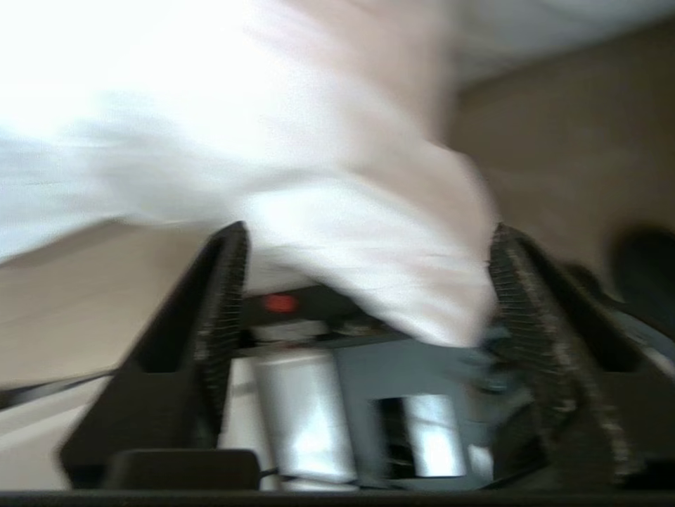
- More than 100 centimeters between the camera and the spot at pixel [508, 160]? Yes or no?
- No
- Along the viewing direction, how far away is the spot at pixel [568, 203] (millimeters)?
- About 779 millimeters
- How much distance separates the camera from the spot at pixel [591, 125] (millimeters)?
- About 753 millimeters
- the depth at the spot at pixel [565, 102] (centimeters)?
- About 76.1 centimeters
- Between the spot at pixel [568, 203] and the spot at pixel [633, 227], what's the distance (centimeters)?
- About 10.7 centimeters
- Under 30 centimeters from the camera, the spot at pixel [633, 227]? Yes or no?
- No
